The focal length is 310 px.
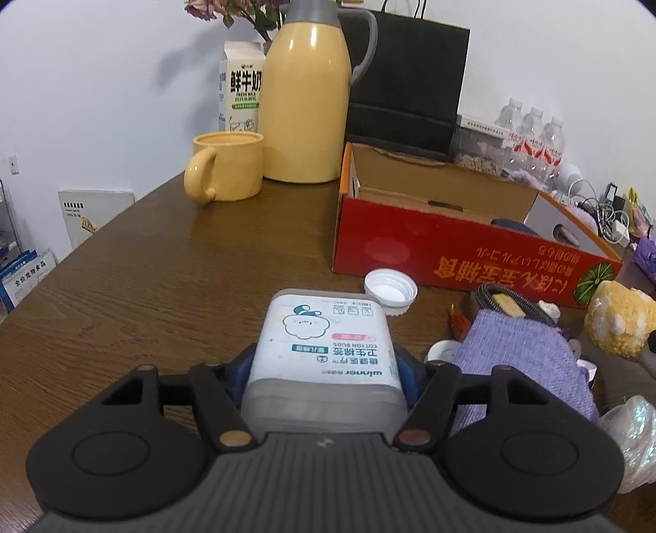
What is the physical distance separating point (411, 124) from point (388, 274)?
394 mm

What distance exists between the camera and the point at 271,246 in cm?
28.6

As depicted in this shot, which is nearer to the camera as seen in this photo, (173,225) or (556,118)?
(173,225)

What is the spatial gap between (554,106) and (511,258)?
1.991 feet

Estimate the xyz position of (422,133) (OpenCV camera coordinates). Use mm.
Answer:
(176, -259, 502)

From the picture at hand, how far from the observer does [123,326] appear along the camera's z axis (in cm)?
18.0

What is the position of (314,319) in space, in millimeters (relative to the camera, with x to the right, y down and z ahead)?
(-5, 19, 128)

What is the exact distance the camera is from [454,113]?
46.8cm

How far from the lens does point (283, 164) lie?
0.417m

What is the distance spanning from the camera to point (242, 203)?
0.360 m

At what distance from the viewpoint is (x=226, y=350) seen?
0.180 m

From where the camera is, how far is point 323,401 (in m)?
0.094

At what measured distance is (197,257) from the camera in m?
0.259

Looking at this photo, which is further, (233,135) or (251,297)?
(233,135)

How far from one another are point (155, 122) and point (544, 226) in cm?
88.4

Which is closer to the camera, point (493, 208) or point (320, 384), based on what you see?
point (320, 384)

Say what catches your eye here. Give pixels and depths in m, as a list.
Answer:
- table (143,279): 0.224 m
- cotton bud box (323,349): 0.114 m
- purple cloth (516,353): 0.139 m
- red cardboard box (451,250): 0.231 m
- white cap (390,289): 0.221 m

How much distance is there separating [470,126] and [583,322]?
37.0 centimetres
